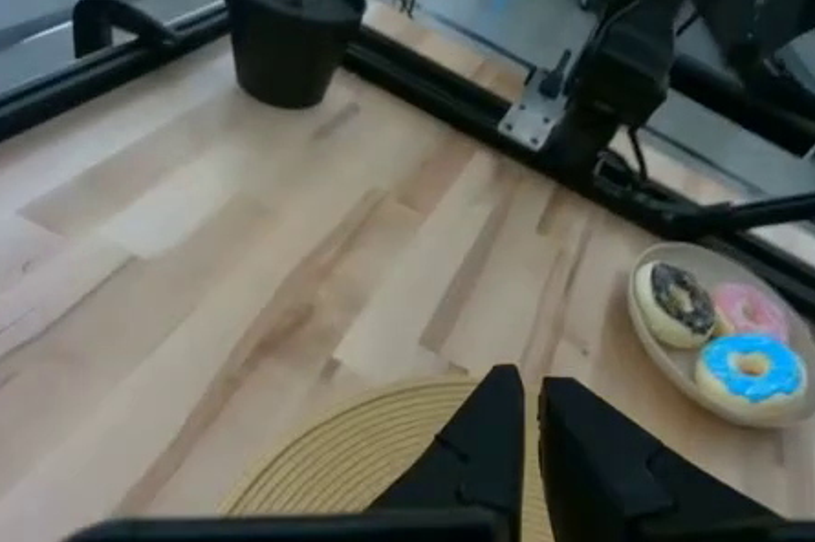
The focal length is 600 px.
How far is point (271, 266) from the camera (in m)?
0.420
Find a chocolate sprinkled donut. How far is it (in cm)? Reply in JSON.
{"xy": [680, 293], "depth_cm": 51.6}
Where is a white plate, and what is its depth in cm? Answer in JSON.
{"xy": [717, 270], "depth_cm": 57.4}
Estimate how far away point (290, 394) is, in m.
0.362
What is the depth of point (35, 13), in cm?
184.8
